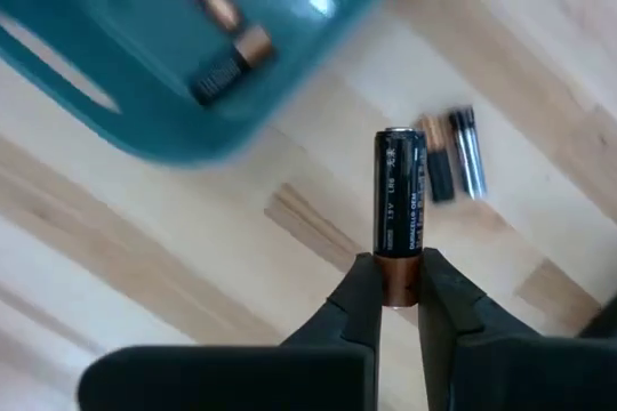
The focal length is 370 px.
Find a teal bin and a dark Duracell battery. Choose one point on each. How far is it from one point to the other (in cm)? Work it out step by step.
Teal bin: pixel (137, 43), depth: about 18.6 cm
Dark Duracell battery: pixel (399, 140), depth: about 9.6 cm
Gap in the image plane: about 13.7 cm
Depth gap = 18.6 - 9.6 = 9.0 cm
Straight-line distance = sqrt(gap in the image plane^2 + depth gap^2) = sqrt(13.7^2 + 9.0^2) = 16.4 cm
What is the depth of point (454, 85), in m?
0.211
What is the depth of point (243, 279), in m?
0.221
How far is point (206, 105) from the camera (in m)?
0.191
